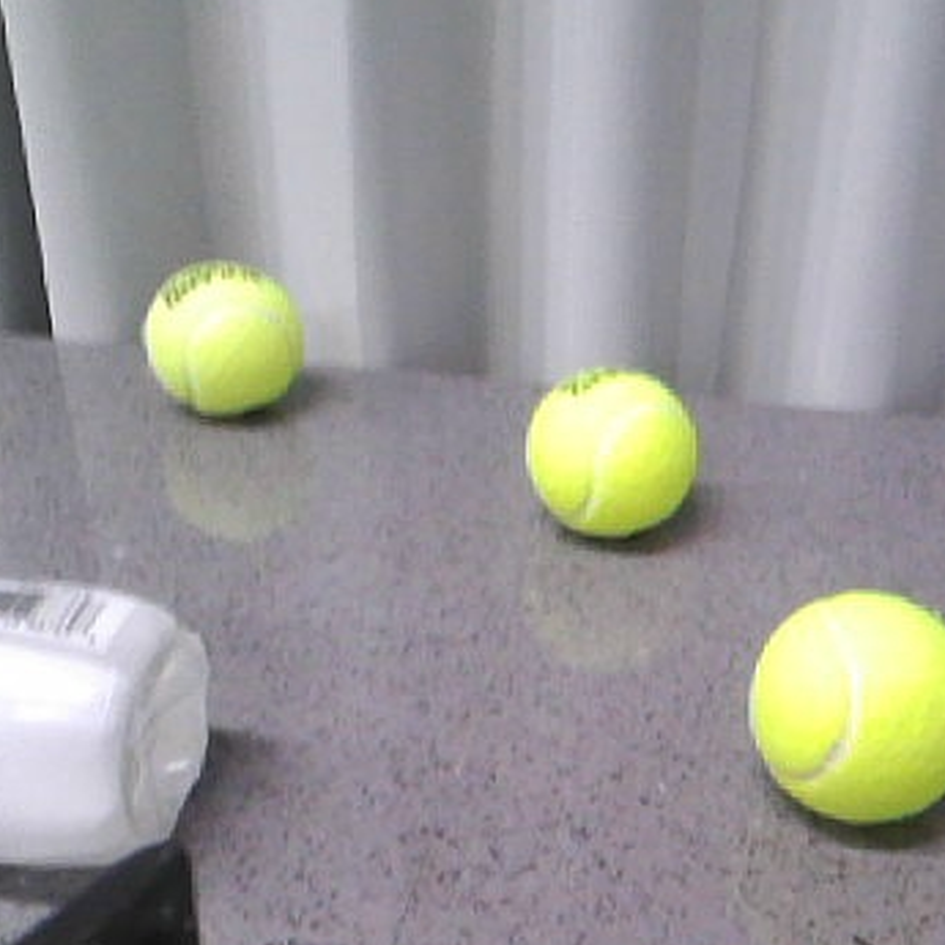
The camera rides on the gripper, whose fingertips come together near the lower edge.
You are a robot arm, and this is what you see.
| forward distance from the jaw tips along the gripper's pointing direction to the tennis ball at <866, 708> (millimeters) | 232 |
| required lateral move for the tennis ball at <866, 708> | right |
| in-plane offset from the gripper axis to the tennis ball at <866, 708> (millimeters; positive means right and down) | (60, 97) |
